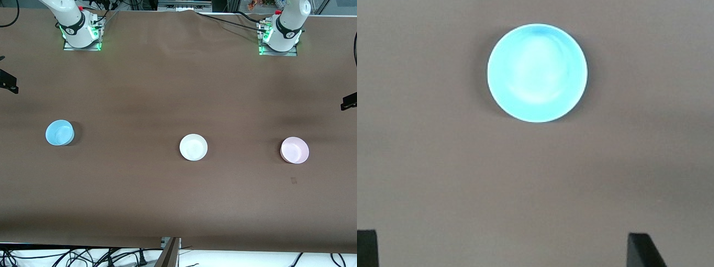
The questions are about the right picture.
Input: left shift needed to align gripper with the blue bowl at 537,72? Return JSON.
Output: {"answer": false}
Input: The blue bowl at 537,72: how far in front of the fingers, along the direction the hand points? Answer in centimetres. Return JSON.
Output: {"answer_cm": 38.5}
